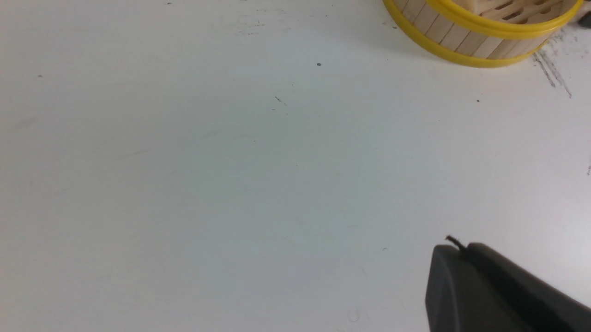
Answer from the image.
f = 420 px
What's the z-distance of the spot at <498, 99> from the camera, in inches? The camera is separated from the spot at <498, 99> by 18.2 in.
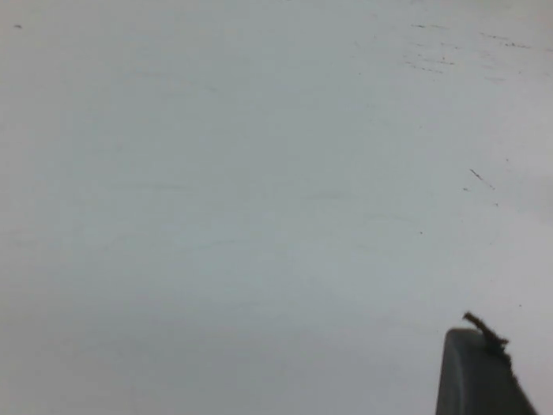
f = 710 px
What's the z-distance of the spot at <159, 294> from the camera, in inches? The camera is separated from the spot at <159, 294> by 9.8 in.
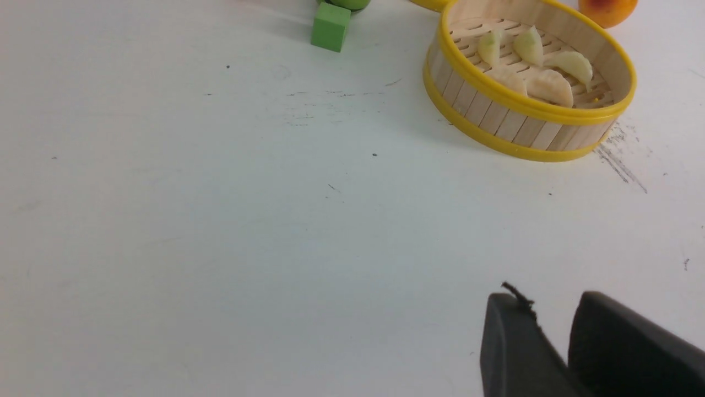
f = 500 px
What's the z-distance of the spot at <2, 223> from the camera, in inches? The camera is separated from the spot at <2, 223> by 14.2 in.
